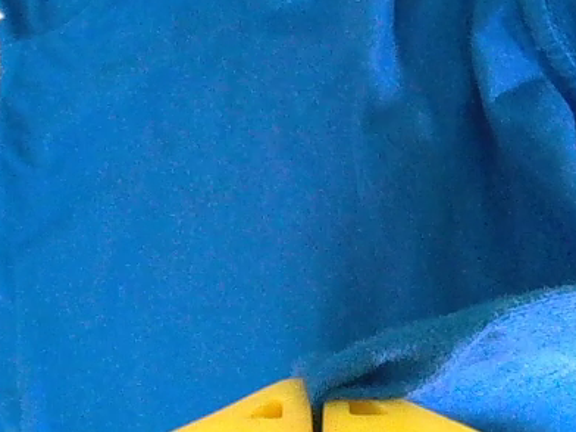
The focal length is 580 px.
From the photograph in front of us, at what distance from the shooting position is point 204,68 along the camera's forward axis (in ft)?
0.818

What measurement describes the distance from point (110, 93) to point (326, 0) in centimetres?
13.0

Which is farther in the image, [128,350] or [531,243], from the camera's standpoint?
[128,350]

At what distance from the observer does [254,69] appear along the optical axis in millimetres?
234

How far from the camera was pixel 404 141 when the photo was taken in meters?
0.205

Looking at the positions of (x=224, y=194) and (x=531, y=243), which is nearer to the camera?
(x=531, y=243)

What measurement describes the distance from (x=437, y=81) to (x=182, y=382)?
0.645 feet

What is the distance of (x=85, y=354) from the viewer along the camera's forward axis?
340 mm

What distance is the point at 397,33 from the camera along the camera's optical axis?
0.198 m

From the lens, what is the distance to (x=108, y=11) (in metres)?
0.274

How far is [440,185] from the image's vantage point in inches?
7.95

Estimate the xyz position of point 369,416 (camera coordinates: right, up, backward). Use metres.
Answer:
(0.011, -0.027, -0.077)

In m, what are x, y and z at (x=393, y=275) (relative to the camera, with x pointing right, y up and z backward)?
(0.040, -0.022, -0.220)

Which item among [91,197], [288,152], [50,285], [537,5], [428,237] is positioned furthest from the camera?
[50,285]

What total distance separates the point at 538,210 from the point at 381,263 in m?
0.063

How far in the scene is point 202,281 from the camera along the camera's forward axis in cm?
27.7

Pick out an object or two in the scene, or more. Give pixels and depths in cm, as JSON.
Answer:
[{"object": "t-shirt", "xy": [249, 156], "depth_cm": 24.6}]
